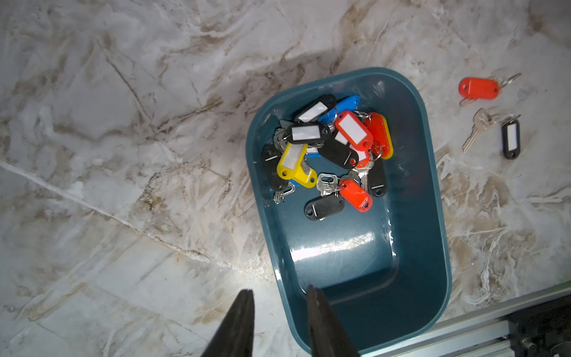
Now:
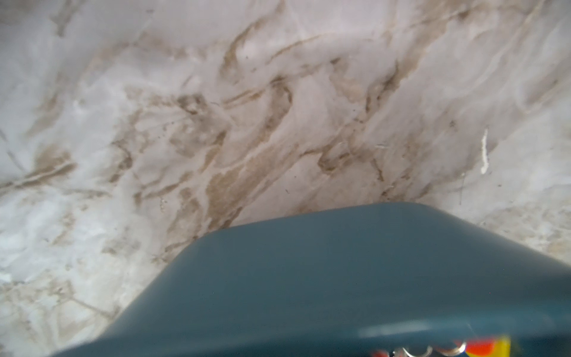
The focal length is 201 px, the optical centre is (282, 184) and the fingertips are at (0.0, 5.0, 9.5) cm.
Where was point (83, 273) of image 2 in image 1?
[217, 154]
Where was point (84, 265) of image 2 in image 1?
[218, 149]
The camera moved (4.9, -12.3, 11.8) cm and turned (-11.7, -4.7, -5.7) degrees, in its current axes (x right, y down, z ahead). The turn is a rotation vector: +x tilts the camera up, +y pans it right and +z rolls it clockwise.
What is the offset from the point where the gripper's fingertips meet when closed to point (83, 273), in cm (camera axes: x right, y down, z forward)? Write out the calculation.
Same point in image 1: (217, 154)
Lens distortion: small
Corrected for the turn = (217, 154) rotated by (11.7, 4.7, 5.7) degrees = (237, 105)
Parallax in y = 105 - 273 = -168 px
Pixels from centre = 105 - 184 = -79 px
Depth = (focal length · move down - pixels from centre · move ahead) / parallax = (201 · (-12.3) - (-79) · 11.8) / (-168) = (-2472.3 - (-932.2)) / (-168) = -1540.1 / (-168) = 9.2 cm
Right of the camera ≈ -9.1 cm
Down from the camera ≈ 3.8 cm
Offset = (right, down, depth) - fingertips = (-9.1, 3.8, 9.2) - (0.0, 5.0, 9.5) = (-9.1, -1.2, -0.3) cm
Between the fingers? no
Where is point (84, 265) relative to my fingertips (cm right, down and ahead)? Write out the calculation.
Same point in image 1: (218, 149)
Lens distortion: small
Corrected for the turn = (218, 149) rotated by (11.7, 4.7, 5.7) degrees = (238, 100)
Parallax in y = 100 - 265 = -165 px
Pixels from centre = 100 - 184 = -84 px
Depth = (focal length · move down - pixels from centre · move ahead) / parallax = (201 · (-12.3) - (-84) · 11.8) / (-165) = (-2472.3 - (-991.2)) / (-165) = -1481.1 / (-165) = 9.0 cm
Right of the camera ≈ -8.9 cm
Down from the camera ≈ 3.4 cm
Offset = (right, down, depth) - fingertips = (-8.9, 3.4, 9.0) - (0.0, 5.0, 9.5) = (-8.9, -1.6, -0.5) cm
Between the fingers? no
